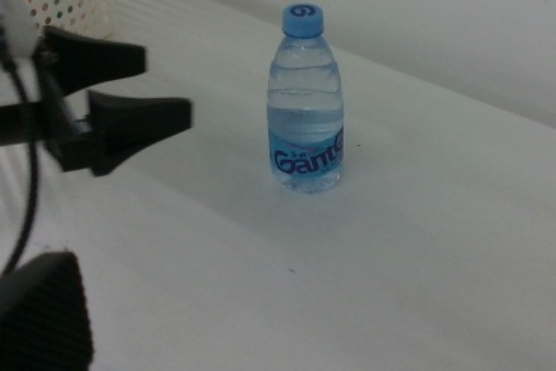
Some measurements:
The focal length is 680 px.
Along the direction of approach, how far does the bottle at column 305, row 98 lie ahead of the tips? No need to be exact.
42 centimeters
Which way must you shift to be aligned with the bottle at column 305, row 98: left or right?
left
